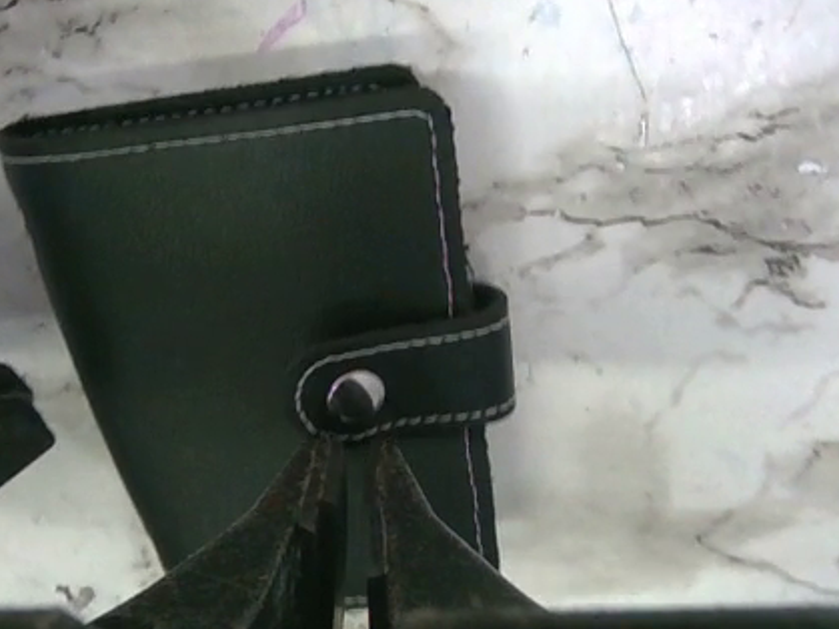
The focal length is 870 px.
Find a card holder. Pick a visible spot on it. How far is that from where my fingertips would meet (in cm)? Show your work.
Where the fingertips would meet: at (354, 462), depth ≈ 14.9 cm
Card holder: at (241, 211), depth ≈ 14.5 cm
Forward = object depth - fingertip depth = 14.5 - 14.9 = -0.4 cm
Right of the fingertips ≈ -1.9 cm
Down from the fingertips ≈ -4.2 cm
Distance = √(forward² + right² + down²) = √((-0.4)² + (-1.9)² + (-4.2)²) = 4.6 cm
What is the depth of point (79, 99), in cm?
15.1
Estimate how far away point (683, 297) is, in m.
0.16
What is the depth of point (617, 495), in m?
0.18
